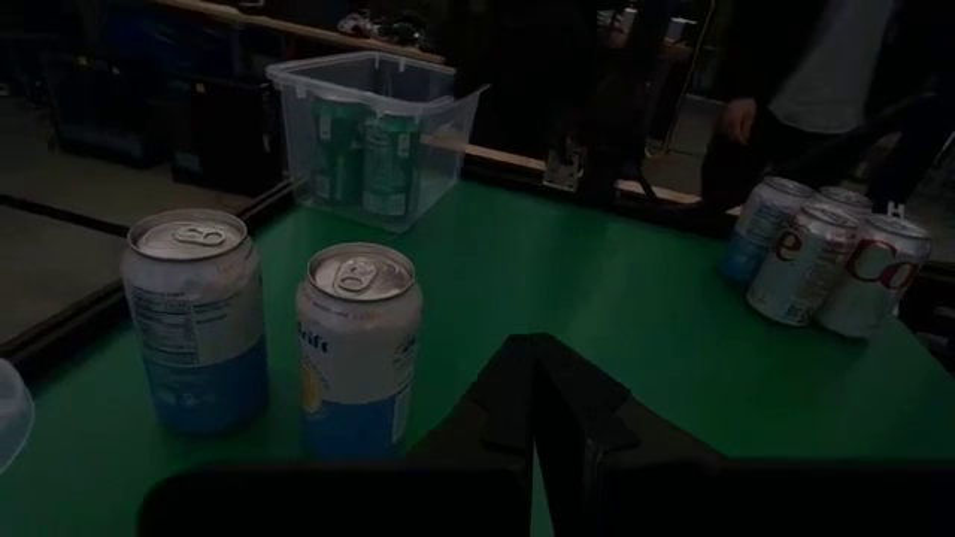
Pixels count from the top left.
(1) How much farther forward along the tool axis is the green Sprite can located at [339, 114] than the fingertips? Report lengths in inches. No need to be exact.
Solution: 16 inches
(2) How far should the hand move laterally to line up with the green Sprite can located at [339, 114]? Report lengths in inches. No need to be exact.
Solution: left by 6 inches
